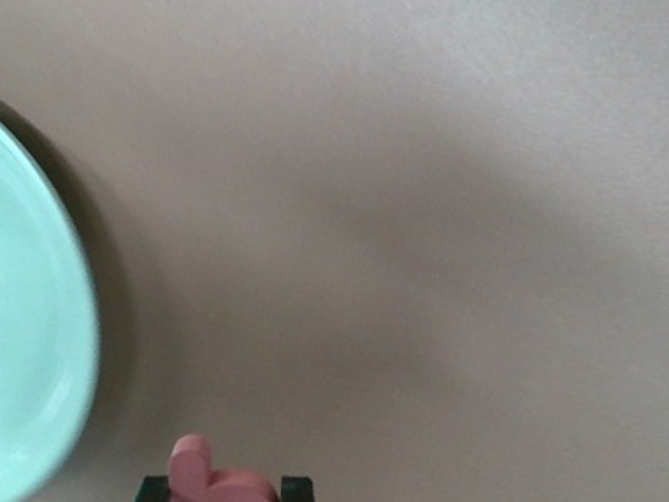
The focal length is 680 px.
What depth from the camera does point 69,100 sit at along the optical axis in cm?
24.8

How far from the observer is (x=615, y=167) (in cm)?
23.3

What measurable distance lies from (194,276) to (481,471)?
134 mm

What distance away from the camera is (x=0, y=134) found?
0.225 meters

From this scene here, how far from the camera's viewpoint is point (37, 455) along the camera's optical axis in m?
0.263

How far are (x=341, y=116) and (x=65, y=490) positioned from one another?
20.6 cm

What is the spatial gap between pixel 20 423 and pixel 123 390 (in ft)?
0.153

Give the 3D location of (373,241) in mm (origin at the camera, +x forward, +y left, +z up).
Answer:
(249, -13, 3)

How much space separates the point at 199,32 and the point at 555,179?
132 mm

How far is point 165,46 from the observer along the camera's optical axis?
0.239 m

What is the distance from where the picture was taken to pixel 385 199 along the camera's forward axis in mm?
244

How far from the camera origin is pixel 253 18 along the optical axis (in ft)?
0.765

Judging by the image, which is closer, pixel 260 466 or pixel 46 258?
pixel 46 258

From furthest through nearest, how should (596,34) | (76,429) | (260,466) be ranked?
(260,466) → (76,429) → (596,34)

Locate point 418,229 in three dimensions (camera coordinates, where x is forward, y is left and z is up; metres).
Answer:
(0.245, -0.029, 0.008)

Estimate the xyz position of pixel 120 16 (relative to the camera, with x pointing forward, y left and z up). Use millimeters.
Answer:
(238, 77, 84)

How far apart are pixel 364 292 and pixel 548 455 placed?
0.304ft

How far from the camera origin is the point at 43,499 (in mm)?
297

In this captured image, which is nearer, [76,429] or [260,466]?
[76,429]

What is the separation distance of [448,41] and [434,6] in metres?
0.012

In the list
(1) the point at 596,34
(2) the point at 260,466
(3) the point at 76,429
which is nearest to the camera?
(1) the point at 596,34

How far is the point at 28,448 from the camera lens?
26.8cm

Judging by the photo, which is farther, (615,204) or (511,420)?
(511,420)
